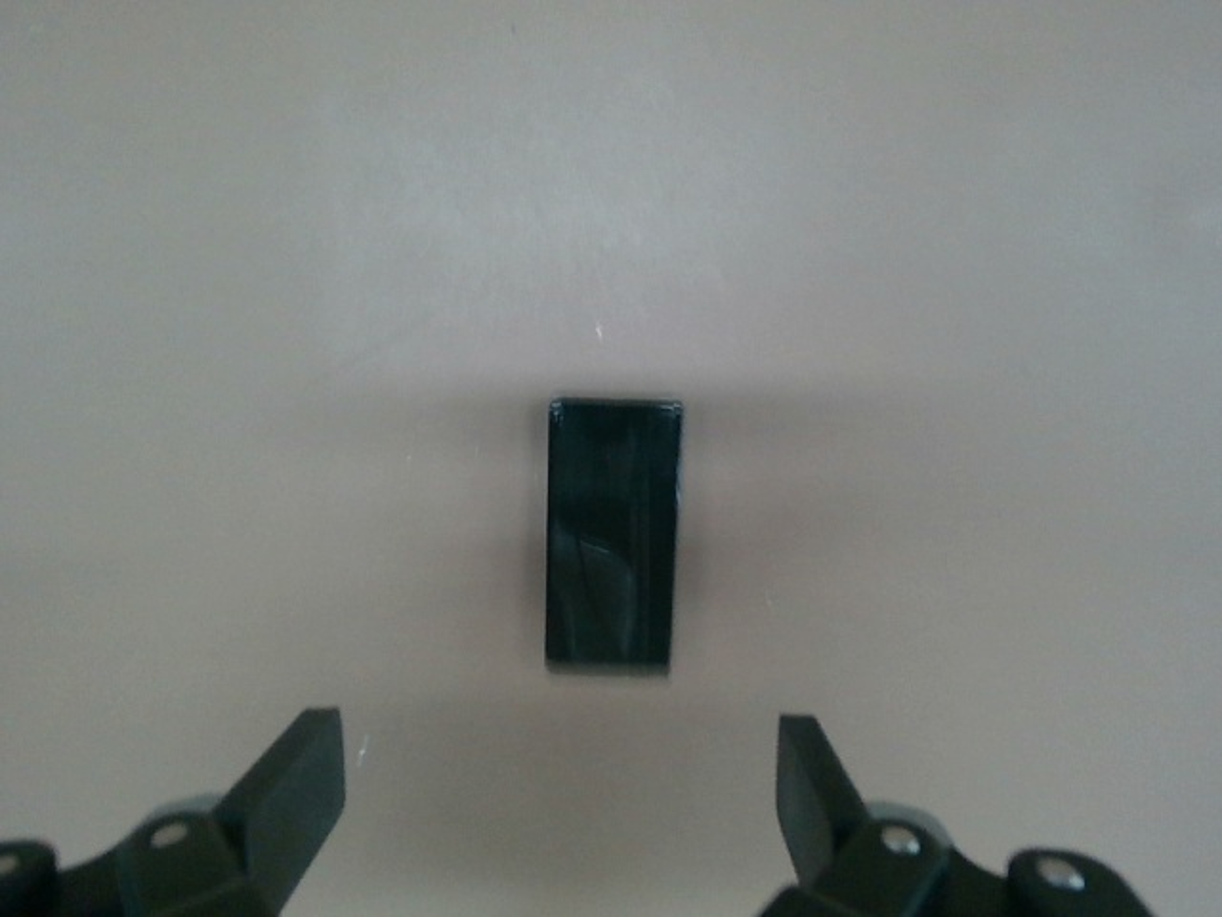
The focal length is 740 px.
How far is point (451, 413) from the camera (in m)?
0.395
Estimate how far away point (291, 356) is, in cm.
38.6
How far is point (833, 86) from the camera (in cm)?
36.6
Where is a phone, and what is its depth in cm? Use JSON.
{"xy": [611, 533], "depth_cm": 39.9}
